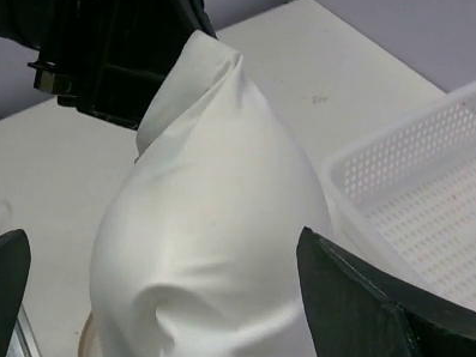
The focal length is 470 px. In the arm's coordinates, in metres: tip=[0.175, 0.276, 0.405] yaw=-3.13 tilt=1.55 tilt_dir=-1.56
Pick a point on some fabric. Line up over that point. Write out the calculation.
Fabric: at (200, 322)
Spot straight below the gripper: (165, 260)
Error right in the image ≈ 0.011 m
Error up in the image ≈ -0.017 m
Image right, in the arm's axes = (cos(yaw), sin(yaw)) = (cos(-3.13), sin(-3.13)) = (-1.000, -0.012)
Image up, in the arm's axes = (-sin(yaw), cos(yaw)) = (0.012, -1.000)
Move = error right * image right + error up * image up = 0.011 * (-1.000, -0.012) + (-0.017) * (0.012, -1.000) = (-0.011, 0.017) m
New position = tip + move = (0.175, 0.276) + (-0.011, 0.017) = (0.164, 0.293) m
Distance to move = sqrt((-0.011)^2 + 0.017^2) = 0.02025 m
Lined up before the move (within 0.02 m)? 0.02025 >= 0.02, so no
